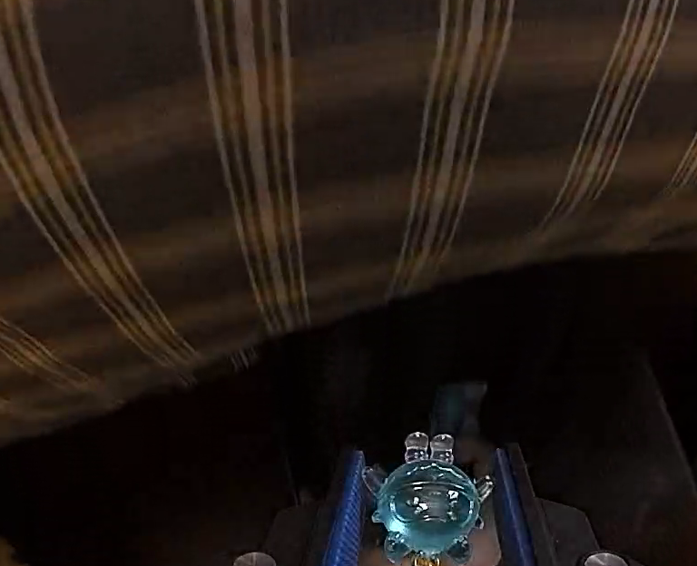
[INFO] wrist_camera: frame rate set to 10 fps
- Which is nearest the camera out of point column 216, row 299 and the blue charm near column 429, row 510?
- The blue charm near column 429, row 510
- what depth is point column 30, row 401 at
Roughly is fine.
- Around 156 mm
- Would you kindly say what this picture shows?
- A small translucent blue charm is between the blue-lined jaws of a gripper, with dark striped fabric above and a dark area behind.
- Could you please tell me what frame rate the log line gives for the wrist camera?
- 10 fps
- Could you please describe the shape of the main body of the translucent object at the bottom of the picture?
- Its main body is rounded, with small knobs sticking out around it.
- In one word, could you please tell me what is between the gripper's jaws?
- Charm
